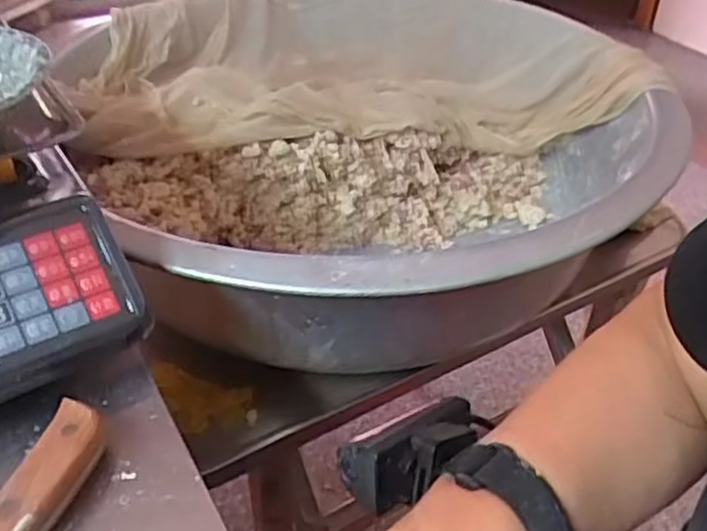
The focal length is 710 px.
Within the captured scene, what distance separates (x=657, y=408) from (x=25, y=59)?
0.412m

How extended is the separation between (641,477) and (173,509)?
0.227m

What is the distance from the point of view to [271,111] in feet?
2.327

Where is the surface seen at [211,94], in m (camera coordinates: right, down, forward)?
(-0.142, -0.172, 0.715)

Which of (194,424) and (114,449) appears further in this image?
(194,424)

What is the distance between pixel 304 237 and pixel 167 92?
205mm

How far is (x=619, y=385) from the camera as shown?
33.7 centimetres

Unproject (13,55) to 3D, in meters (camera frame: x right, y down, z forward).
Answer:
(-0.211, -0.131, 0.450)

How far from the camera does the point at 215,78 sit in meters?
0.744

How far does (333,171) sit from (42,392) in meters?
0.408

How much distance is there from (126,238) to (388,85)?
1.365 feet

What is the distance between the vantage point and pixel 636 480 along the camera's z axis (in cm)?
31.8

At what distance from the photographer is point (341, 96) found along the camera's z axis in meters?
0.780

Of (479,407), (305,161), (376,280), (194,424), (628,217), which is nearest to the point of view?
(376,280)

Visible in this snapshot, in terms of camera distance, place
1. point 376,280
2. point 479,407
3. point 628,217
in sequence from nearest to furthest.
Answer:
1. point 376,280
2. point 628,217
3. point 479,407

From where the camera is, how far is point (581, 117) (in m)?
0.787

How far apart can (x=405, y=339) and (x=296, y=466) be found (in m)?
0.260

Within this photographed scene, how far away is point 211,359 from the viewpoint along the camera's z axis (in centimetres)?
66.8

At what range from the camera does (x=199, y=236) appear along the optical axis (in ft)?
2.283

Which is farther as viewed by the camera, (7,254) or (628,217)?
(628,217)

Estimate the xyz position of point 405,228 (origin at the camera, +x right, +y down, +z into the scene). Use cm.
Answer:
(5.9, -4.3, 79.9)

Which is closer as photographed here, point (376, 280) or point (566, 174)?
point (376, 280)

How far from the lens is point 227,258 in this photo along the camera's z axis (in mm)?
480
